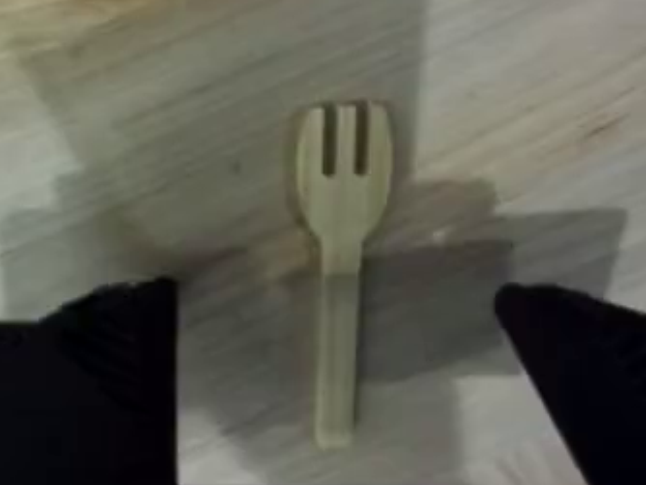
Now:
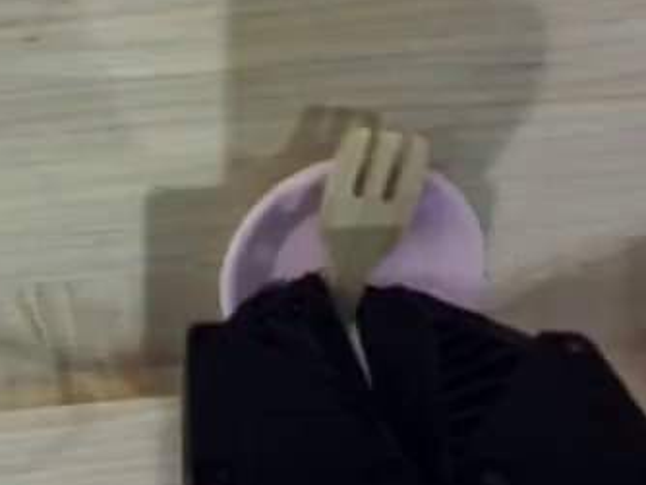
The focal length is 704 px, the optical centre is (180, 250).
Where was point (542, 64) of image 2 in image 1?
out of view
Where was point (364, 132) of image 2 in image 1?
moved
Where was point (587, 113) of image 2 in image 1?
out of view
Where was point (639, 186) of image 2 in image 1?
out of view
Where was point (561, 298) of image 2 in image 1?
out of view
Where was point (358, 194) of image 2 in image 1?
moved
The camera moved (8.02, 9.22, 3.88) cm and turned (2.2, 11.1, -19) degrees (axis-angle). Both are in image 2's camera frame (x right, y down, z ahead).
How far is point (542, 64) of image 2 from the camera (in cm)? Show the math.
Match in image 1: out of view, so can't triangulate
Depth by eye ≈ 19.8 cm
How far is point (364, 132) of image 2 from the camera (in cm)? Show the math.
Match in image 1: it moved, so can't triangulate
Depth by eye ≈ 19.7 cm
